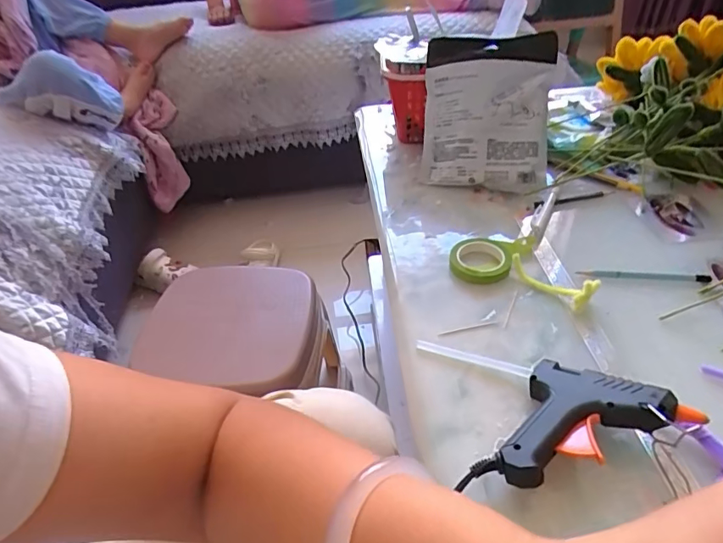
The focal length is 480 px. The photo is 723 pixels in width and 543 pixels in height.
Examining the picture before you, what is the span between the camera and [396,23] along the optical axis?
1.31 metres

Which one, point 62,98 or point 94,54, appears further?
point 94,54

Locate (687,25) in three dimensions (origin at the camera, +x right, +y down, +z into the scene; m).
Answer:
(0.443, -0.333, 0.648)

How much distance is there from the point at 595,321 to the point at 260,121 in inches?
42.03

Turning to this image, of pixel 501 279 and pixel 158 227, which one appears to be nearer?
pixel 501 279

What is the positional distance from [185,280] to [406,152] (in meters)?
0.40

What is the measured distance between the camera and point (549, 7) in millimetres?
2174

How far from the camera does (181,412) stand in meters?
0.25

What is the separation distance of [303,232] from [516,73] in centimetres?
81.8

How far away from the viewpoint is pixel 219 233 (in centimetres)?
136.1

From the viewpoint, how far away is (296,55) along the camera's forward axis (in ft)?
4.00

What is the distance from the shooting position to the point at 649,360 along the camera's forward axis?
420mm

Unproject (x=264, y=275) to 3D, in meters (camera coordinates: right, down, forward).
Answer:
(-0.149, 0.006, 0.734)

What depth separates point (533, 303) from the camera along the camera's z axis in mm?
466

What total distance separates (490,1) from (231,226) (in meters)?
0.97

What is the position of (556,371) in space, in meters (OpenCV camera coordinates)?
(0.154, 0.079, 0.376)

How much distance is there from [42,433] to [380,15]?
136.3cm

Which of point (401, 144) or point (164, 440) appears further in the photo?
point (401, 144)

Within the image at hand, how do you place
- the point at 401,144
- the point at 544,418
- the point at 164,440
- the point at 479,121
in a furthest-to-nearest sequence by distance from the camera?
the point at 401,144, the point at 479,121, the point at 544,418, the point at 164,440

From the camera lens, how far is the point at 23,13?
3.943 feet

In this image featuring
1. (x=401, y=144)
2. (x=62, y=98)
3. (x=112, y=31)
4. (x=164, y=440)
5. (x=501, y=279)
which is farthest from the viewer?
(x=112, y=31)

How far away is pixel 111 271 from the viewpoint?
2.839 feet

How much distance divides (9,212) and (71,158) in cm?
22.7
